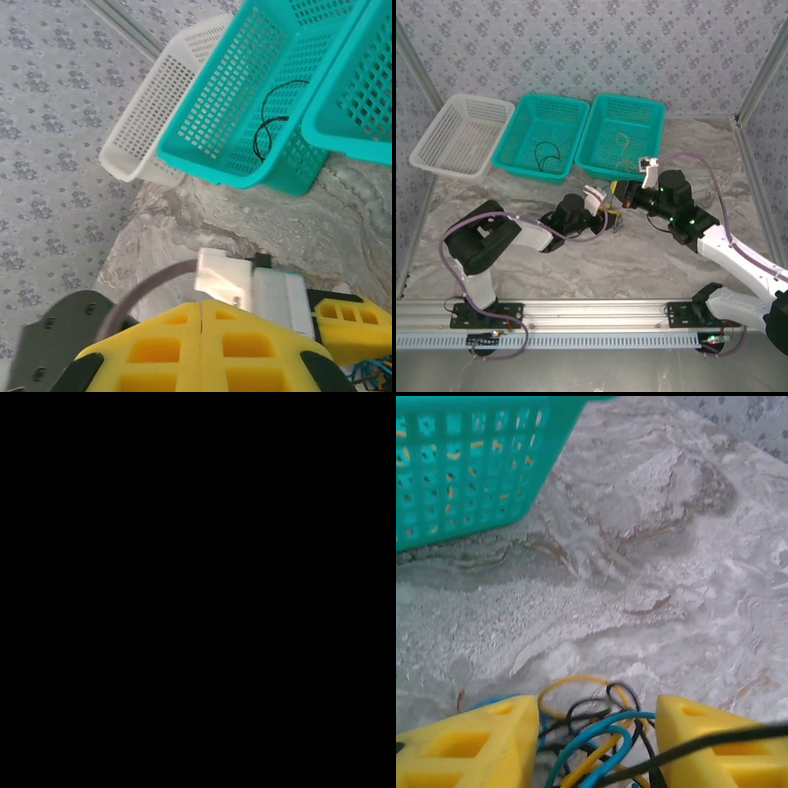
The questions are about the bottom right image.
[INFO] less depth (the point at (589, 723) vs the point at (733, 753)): The point at (733, 753)
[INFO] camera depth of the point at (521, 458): 16.8 centimeters
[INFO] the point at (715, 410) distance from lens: 53.2 centimeters
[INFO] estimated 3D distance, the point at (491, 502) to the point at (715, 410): 50.3 centimeters
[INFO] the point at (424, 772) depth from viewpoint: 5.9 centimeters
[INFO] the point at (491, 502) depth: 18.8 centimeters
